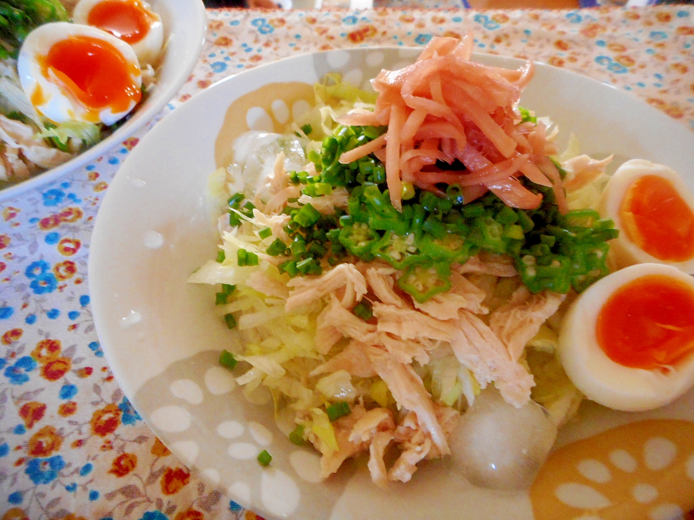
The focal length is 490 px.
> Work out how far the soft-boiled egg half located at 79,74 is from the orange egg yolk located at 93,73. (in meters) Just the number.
0.006
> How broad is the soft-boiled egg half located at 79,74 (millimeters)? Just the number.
40
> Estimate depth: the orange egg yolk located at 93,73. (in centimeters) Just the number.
19.6
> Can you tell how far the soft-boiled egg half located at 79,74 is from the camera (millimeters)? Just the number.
195
